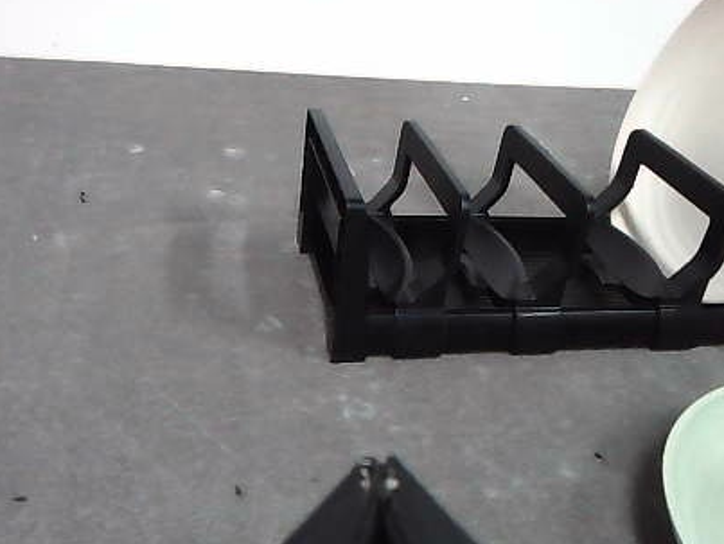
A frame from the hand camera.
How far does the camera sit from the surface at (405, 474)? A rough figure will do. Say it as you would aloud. Twelve centimetres
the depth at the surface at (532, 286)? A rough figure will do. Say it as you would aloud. Forty-two centimetres
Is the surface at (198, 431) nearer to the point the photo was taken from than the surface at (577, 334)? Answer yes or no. Yes
